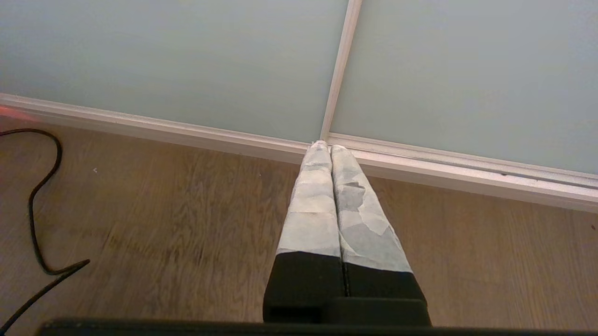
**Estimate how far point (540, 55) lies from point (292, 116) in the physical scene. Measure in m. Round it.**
0.42 m

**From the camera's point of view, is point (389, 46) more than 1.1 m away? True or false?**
false

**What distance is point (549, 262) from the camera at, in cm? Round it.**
72 cm

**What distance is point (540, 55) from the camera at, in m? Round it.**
0.44 m

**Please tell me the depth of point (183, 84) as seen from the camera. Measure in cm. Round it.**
59 cm

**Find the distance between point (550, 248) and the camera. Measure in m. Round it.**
0.73 m

